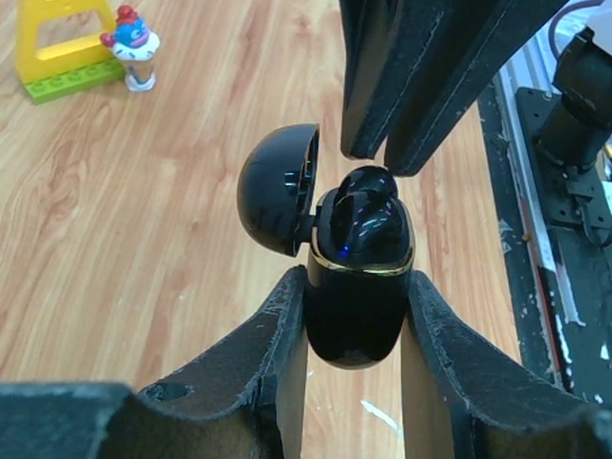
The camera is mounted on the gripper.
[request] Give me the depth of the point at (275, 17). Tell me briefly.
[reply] The point at (275, 17) sits 650 millimeters from the camera.
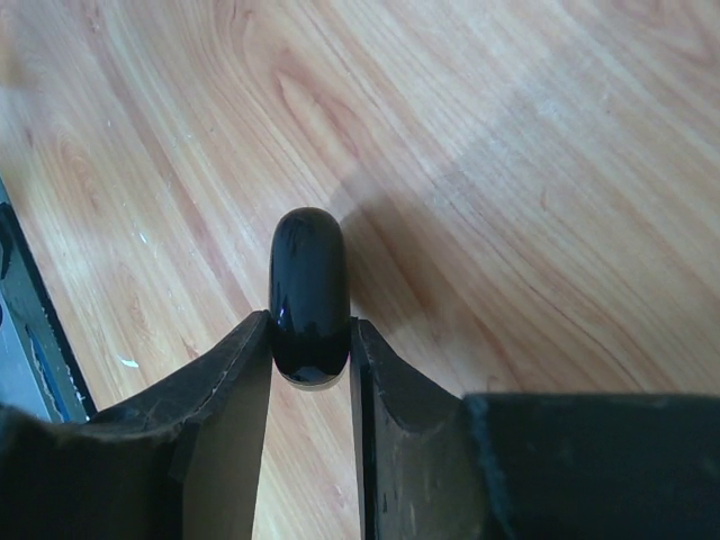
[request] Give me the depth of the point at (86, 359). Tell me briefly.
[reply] The point at (86, 359) sits 393 millimeters from the camera.
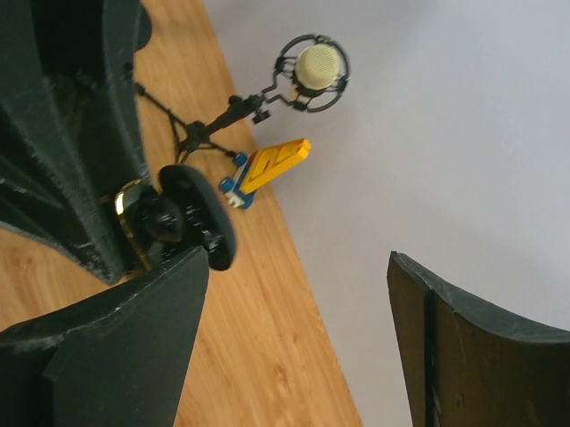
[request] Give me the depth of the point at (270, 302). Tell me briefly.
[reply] The point at (270, 302) sits 693 millimeters from the camera.
